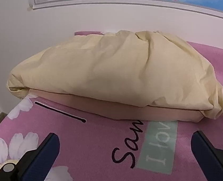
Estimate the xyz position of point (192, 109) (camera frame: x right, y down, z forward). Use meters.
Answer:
(0.126, 0.030, 0.228)

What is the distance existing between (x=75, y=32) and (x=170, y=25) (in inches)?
12.38

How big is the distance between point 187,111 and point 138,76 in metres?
0.095

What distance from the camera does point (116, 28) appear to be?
475 millimetres

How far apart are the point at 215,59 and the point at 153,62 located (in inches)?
10.93

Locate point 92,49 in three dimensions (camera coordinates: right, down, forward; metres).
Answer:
(-0.038, -0.081, 0.312)

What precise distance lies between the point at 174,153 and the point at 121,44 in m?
0.207

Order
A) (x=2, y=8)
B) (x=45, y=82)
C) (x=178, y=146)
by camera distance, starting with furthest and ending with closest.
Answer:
(x=2, y=8)
(x=45, y=82)
(x=178, y=146)

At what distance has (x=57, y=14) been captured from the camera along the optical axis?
0.507m

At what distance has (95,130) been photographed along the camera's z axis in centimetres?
24.6

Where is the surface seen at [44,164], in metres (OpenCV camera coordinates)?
(-0.041, 0.044, 0.084)

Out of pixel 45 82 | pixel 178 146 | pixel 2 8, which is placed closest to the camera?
pixel 178 146

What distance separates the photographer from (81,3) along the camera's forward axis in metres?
0.458

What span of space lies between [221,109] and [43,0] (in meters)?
0.620

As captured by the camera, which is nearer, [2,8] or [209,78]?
[209,78]

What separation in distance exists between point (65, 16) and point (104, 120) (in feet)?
1.375

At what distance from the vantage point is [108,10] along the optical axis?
448 mm

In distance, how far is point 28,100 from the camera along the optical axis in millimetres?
302

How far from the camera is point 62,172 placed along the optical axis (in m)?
0.187

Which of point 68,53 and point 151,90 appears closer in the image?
point 151,90

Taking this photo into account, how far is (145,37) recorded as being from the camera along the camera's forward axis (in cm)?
32.2

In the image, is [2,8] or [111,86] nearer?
[111,86]

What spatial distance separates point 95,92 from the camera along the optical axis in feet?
0.802
